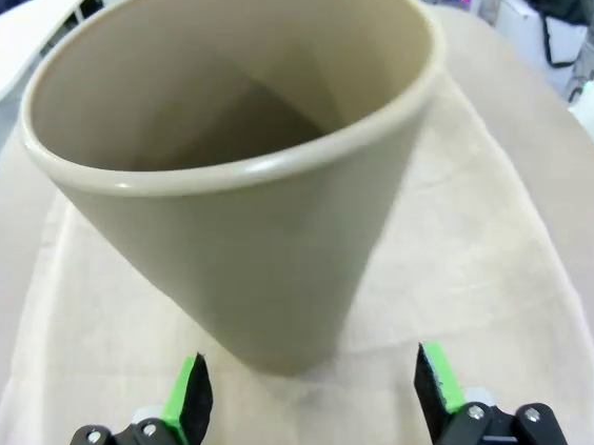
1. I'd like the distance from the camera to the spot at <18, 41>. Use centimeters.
56cm
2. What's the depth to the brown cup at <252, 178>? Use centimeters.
5cm
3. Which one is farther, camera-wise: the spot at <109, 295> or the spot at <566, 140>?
the spot at <566, 140>
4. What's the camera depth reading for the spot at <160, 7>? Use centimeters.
10cm
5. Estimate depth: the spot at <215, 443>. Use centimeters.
16cm
